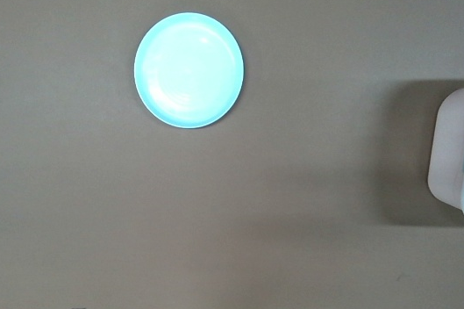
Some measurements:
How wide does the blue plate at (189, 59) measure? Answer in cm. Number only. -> 18.5
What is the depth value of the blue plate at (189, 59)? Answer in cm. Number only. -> 57.9
